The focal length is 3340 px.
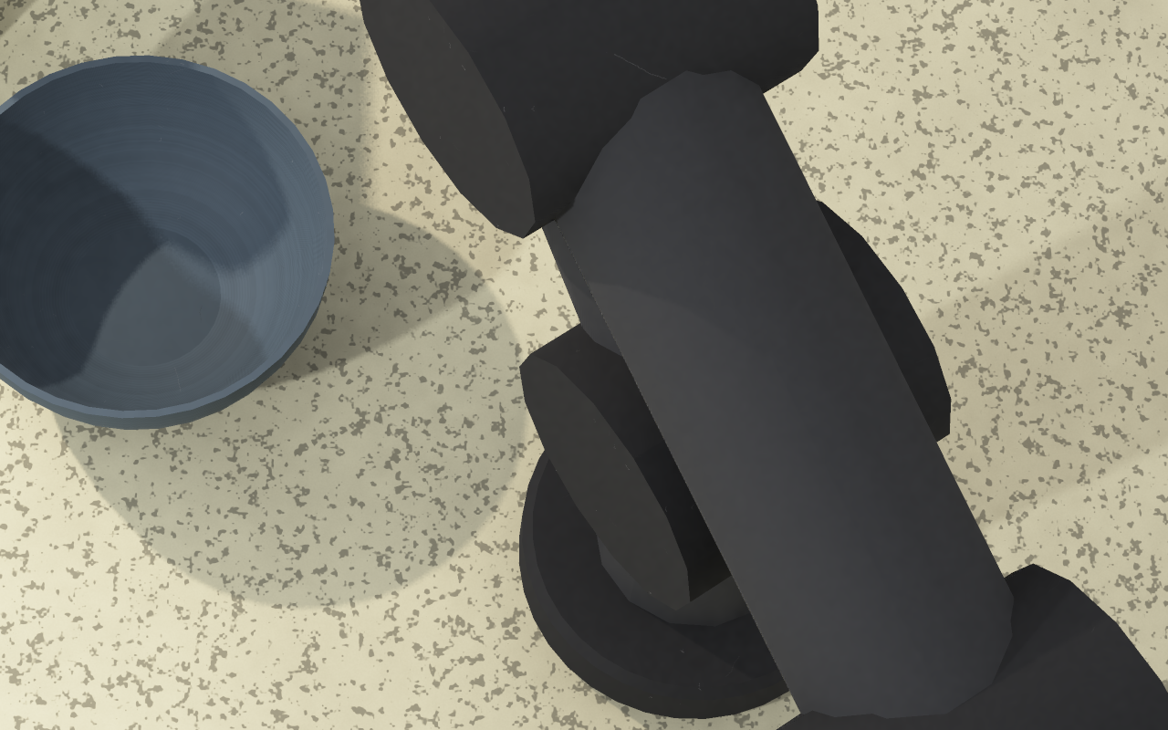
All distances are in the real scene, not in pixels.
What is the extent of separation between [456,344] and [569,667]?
14.7cm

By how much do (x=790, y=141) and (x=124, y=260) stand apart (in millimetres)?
286

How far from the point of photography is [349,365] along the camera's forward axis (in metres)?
1.371

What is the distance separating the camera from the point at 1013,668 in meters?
1.072

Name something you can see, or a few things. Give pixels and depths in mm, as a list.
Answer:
- bowl (153, 241): 1382 mm

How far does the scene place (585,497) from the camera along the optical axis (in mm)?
1205

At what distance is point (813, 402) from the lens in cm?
106.5

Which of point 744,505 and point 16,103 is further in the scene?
point 16,103

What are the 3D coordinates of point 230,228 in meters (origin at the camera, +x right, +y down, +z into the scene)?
(-0.146, -0.056, 1.381)

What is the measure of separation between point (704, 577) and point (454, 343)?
26.0 centimetres

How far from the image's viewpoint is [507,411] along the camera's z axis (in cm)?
136.8

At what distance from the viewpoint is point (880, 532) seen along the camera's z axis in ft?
3.496

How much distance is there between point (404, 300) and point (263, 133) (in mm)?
92

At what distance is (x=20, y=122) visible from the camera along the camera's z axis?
1344 millimetres

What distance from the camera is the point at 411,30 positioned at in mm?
1077

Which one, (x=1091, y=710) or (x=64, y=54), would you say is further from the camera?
(x=64, y=54)

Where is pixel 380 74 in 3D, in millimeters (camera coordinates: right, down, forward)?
(-86, -124, 1421)

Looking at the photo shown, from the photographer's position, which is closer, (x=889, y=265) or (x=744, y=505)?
(x=744, y=505)
